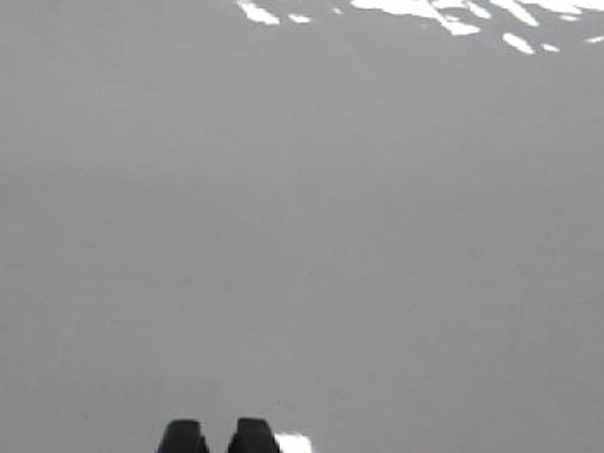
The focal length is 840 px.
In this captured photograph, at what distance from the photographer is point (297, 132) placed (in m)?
0.173

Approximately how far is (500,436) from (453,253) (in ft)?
0.121

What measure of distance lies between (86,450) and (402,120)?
9.1 centimetres

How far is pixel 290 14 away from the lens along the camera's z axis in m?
0.177

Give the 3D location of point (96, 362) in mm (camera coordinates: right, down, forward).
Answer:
(-40, 27, 161)

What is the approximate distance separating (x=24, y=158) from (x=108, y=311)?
0.116 ft

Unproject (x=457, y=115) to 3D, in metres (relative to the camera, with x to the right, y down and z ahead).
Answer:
(0.032, -0.023, 0.177)

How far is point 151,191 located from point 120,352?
33 mm

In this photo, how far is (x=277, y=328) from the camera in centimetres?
16.7

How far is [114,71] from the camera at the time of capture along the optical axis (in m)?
0.170

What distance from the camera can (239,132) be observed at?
172mm

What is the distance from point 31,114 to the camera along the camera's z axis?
0.167 meters

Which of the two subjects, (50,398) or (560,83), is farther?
(560,83)

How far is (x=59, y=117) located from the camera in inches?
6.60

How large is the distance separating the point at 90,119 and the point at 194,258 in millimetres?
36

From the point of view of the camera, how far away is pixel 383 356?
16.8 cm

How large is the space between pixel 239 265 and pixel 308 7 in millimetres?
56

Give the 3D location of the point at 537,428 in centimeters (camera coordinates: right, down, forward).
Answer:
(4.6, 3.9, 17.0)

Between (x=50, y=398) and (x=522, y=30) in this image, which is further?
(x=522, y=30)

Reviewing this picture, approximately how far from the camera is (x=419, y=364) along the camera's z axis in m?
0.169
